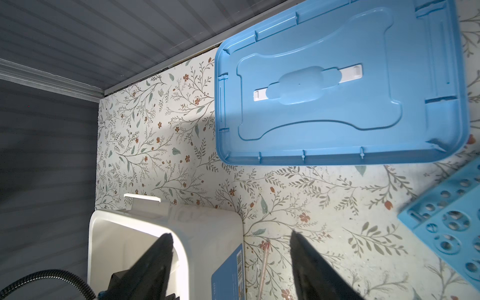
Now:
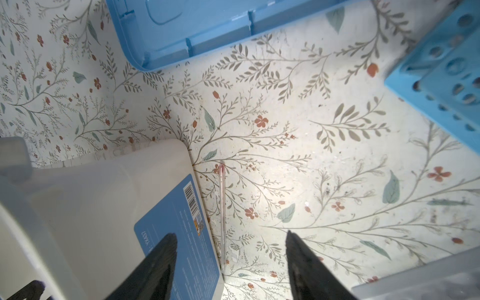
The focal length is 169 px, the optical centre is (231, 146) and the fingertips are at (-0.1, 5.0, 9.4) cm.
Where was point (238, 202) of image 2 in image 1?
[276, 280]
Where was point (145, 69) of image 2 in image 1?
[227, 162]
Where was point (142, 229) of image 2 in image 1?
[214, 280]
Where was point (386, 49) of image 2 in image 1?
[396, 195]
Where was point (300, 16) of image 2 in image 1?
[338, 164]
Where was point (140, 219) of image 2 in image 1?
[214, 272]
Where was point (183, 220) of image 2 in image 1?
[233, 283]
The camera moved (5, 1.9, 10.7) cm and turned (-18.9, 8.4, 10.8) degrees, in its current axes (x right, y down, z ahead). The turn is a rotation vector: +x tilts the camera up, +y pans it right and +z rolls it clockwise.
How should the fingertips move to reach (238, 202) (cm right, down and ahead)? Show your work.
In image 1: (276, 280)
Lens distortion: small
Corrected for the turn = (276, 280) rotated by (18.9, -8.4, -10.8) degrees = (260, 197)
Shift in x = 260 - 238 = 22 px
Pixels from centre = 260 - 231 = 29 px
Depth = (focal length × move right - pixels from centre × move ahead) / shift = (169 × 5 - 29 × 10.7) / 22 = (845 - 310.3) / 22 = 534.7 / 22 = 24.3 cm
Right of the camera ≈ 1.0 cm
Down from the camera ≈ 7.6 cm
From the fingertips = (right, down, depth) - fingertips = (1.0, 7.6, 24.3) - (-0.1, 5.0, 9.4) = (1.1, 2.6, 14.9) cm
If I closed now, would that point be between the fingertips? no
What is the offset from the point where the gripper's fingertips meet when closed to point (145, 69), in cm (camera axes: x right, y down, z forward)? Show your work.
In image 1: (227, 162)
Lens distortion: small
Corrected for the turn = (227, 162) rotated by (18.9, -8.4, -10.8) degrees = (199, 108)
Shift in x = 199 - 145 = 54 px
Pixels from centre = 199 - 231 = -32 px
Depth = (focal length × move right - pixels from centre × move ahead) / shift = (169 × 5 - (-32) × 10.7) / 54 = (845 - (-342.4)) / 54 = 1187.4 / 54 = 22.0 cm
Right of the camera ≈ -11.2 cm
Down from the camera ≈ -9.4 cm
From the fingertips = (right, down, depth) - fingertips = (-11.2, -9.4, 22.0) - (-0.1, 5.0, 9.4) = (-11.1, -14.4, 12.6) cm
If I closed now, would that point be between the fingertips? no
